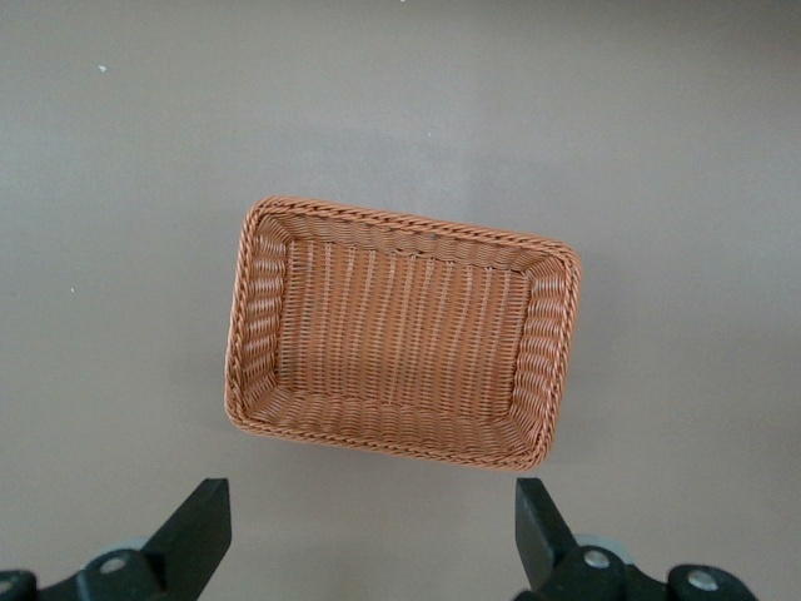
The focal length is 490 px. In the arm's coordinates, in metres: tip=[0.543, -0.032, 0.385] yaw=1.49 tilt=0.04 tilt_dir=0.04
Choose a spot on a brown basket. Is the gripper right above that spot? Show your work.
Brown basket: at (393, 332)
Spot straight below the gripper: (394, 316)
Error right in the picture: about -0.001 m
Error up in the picture: about -0.019 m
Picture right, in the arm's axes = (cos(yaw), sin(yaw)) = (cos(1.49), sin(1.49)) = (0.081, 0.997)
Picture up, in the arm's axes = (-sin(yaw), cos(yaw)) = (-0.997, 0.081)
Move = error right * picture right + error up * picture up = -0.001 * (0.081, 0.997) + (-0.019) * (-0.997, 0.081) = (0.019, -0.003) m
Goal = tip + move = (0.543, -0.032) + (0.019, -0.003) = (0.562, -0.035) m
Length of the move = sqrt(0.019^2 + (-0.003)^2) = 0.019 m
Lined up (within 0.02 m)? 0.019 < 0.02, so yes
